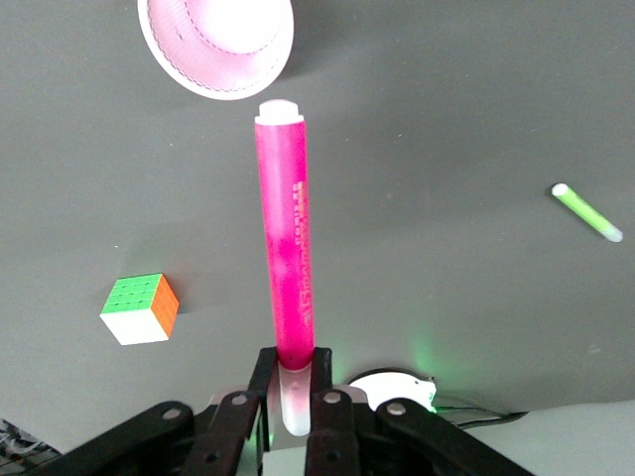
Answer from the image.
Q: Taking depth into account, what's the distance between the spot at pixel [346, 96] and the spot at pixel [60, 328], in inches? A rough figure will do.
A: 20 inches
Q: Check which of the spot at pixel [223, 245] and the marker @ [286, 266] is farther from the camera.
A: The spot at pixel [223, 245]
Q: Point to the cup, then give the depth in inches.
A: [216, 44], 12 inches
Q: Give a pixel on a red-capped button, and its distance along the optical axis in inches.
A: Not in the image
